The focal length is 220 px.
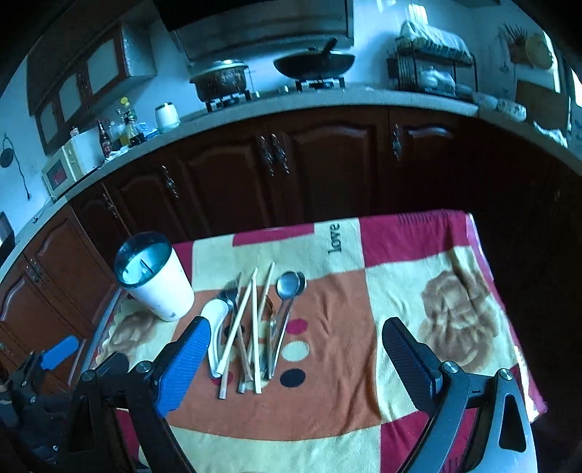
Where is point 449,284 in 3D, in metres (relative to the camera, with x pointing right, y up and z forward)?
(0.275, -0.046, 0.323)

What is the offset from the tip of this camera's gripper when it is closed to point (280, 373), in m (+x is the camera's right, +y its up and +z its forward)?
(-0.018, -0.121, 0.151)

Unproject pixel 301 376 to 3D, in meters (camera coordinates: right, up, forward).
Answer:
(0.012, -0.158, 0.272)

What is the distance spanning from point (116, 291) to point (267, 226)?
1.151m

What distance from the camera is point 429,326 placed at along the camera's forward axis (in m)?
0.280

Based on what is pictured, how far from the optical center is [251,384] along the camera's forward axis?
0.892ft

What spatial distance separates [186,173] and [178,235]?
319mm

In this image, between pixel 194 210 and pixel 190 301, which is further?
pixel 194 210

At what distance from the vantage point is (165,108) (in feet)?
2.231

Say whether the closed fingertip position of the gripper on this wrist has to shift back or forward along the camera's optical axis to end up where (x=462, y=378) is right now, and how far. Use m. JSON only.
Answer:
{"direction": "back", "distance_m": 0.073}

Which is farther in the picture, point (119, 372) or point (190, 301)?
point (190, 301)

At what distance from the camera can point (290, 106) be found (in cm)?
56.6

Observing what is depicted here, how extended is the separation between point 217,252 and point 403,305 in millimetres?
358

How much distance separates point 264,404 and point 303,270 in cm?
23.7

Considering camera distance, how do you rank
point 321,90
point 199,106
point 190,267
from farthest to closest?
1. point 199,106
2. point 321,90
3. point 190,267

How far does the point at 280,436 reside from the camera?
0.700ft

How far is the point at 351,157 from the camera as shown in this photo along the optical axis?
2.276ft

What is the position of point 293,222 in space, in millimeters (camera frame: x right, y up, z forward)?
(2, 144, 881)

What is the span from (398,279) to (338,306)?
0.117 meters

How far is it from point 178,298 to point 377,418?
1.187ft

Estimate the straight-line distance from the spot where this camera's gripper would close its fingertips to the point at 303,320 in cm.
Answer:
21.9

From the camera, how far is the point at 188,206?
2.728ft

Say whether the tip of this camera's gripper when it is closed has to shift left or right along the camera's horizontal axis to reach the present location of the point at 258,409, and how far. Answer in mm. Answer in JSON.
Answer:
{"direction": "left", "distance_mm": 46}

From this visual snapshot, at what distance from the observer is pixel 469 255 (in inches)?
13.35

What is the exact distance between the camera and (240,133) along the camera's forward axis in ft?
2.102

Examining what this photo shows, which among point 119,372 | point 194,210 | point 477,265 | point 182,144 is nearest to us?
point 119,372

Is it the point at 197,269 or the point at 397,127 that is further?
the point at 397,127
